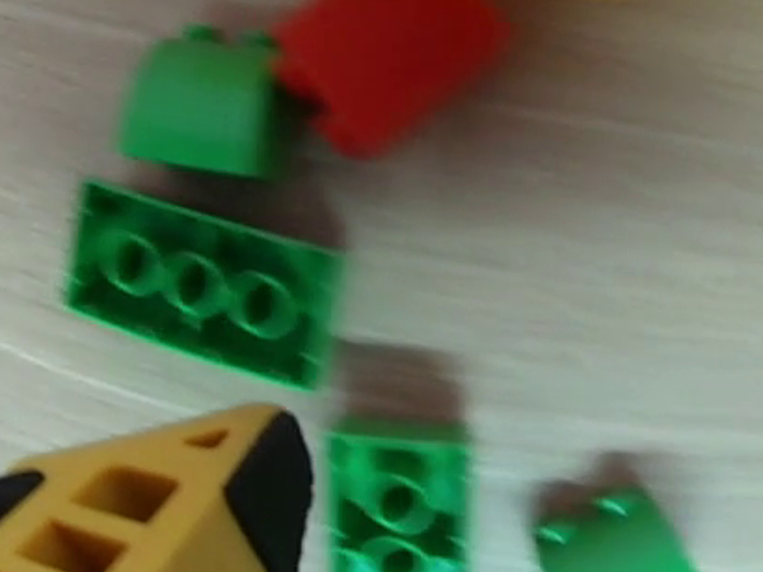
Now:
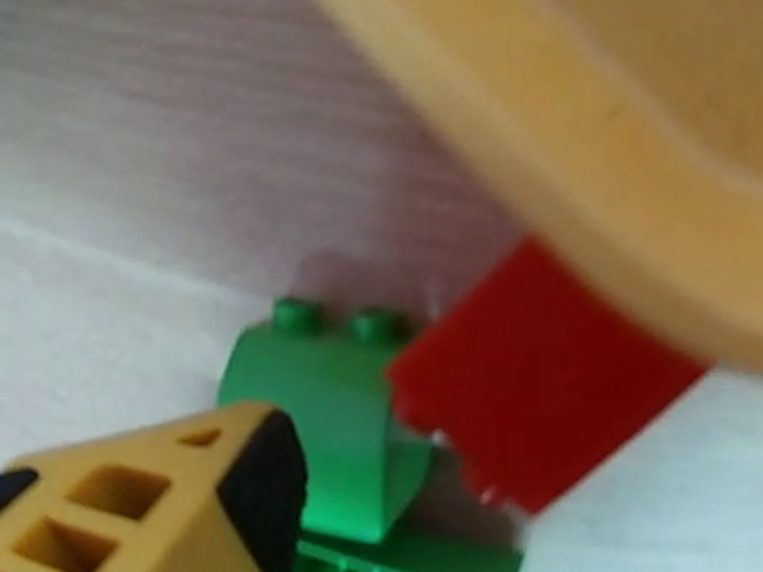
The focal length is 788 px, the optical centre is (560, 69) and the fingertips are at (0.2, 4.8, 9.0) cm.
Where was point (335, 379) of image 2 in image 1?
[222, 80]
